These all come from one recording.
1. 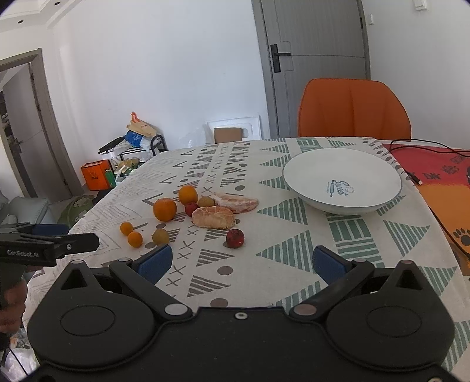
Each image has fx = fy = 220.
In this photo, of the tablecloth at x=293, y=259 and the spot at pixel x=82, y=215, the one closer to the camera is the tablecloth at x=293, y=259.
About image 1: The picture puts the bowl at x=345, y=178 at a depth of 369 mm.
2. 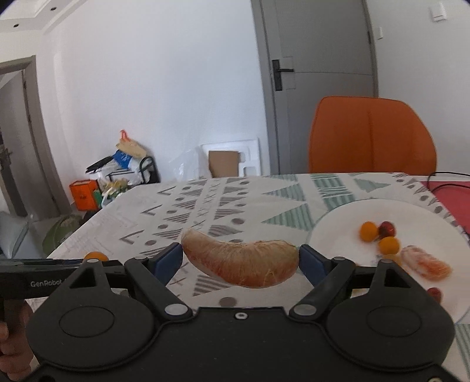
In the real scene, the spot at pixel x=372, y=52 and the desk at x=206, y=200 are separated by 1629 mm, point to point.
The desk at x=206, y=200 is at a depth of 401 mm.
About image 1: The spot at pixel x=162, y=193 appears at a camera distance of 430 mm.
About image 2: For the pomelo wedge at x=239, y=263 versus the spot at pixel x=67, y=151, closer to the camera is the pomelo wedge at x=239, y=263.
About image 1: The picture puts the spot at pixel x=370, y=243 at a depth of 246 mm.
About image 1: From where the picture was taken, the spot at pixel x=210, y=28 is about 1370 mm away.
